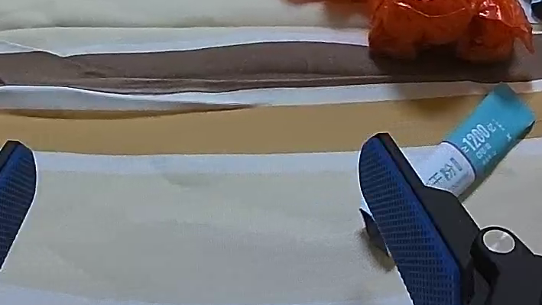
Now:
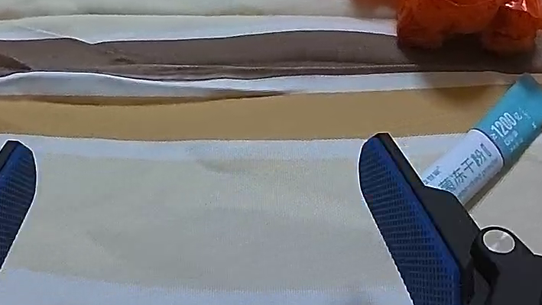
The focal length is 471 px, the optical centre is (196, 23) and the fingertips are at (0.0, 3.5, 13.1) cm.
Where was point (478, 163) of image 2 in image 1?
[448, 178]
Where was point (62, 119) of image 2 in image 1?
[31, 132]
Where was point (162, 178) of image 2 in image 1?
[127, 192]
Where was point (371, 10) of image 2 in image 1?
[344, 19]
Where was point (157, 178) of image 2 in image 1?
[122, 192]
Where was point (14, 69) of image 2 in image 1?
out of view
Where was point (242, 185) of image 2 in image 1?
[206, 200]
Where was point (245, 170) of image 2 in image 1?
[209, 184]
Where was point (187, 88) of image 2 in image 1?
[154, 101]
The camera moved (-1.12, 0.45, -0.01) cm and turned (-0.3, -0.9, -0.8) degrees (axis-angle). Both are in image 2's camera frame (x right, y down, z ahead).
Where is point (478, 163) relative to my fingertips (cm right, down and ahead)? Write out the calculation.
In image 1: (448, 178)
Lens distortion: too large to triangulate
Estimated depth ≈ 13.7 cm
Right of the camera ≈ 9.9 cm
Down from the camera ≈ 4.9 cm
Offset = (right, down, depth) - fingertips = (9.9, 4.9, 13.7) - (0.0, 3.5, 13.1) = (9.9, 1.4, 0.6) cm
Between the fingers? no
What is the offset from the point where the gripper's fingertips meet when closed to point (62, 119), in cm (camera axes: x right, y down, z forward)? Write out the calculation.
In image 1: (31, 132)
Lens distortion: too large to triangulate
Estimated depth ≈ 18.7 cm
Right of the camera ≈ -5.6 cm
Down from the camera ≈ 4.0 cm
Offset = (right, down, depth) - fingertips = (-5.6, 4.0, 18.7) - (0.0, 3.5, 13.1) = (-5.6, 0.5, 5.6) cm
Between the fingers? no
